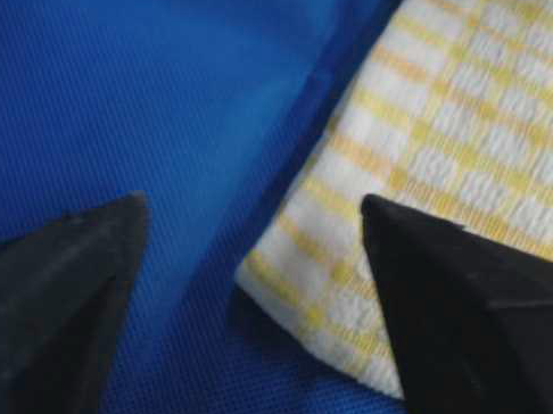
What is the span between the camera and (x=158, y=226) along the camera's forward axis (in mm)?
184

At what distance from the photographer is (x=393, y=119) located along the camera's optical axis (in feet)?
0.639

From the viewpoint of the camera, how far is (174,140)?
0.192 metres

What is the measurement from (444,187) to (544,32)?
0.184 feet

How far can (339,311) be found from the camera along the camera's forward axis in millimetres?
175

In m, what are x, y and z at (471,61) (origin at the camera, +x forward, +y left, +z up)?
(0.202, -0.054, 0.040)

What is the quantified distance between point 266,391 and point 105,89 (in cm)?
9.1

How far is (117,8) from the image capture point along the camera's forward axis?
20.5 centimetres

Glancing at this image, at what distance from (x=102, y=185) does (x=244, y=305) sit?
1.90 inches

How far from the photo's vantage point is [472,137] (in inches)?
7.62

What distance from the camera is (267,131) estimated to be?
0.195m

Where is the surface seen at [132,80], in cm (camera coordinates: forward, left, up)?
(19.7, 4.0, 3.5)

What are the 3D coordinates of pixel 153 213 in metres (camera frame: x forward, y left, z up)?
(0.185, 0.032, -0.002)

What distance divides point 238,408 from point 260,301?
0.025 meters

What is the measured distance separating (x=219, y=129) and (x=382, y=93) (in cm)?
4.5

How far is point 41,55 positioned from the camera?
199 mm

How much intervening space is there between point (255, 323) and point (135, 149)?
56 mm

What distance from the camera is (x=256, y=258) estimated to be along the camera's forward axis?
0.180m
